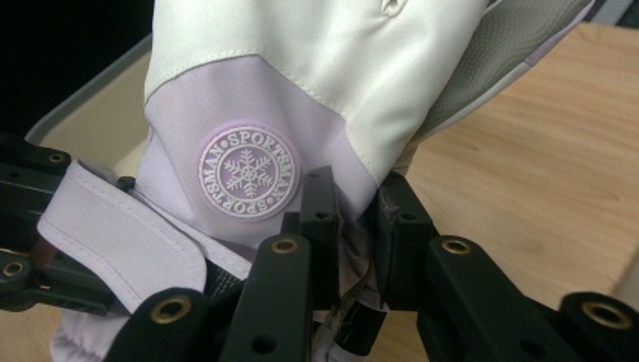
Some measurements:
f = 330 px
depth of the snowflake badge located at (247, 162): 9cm.
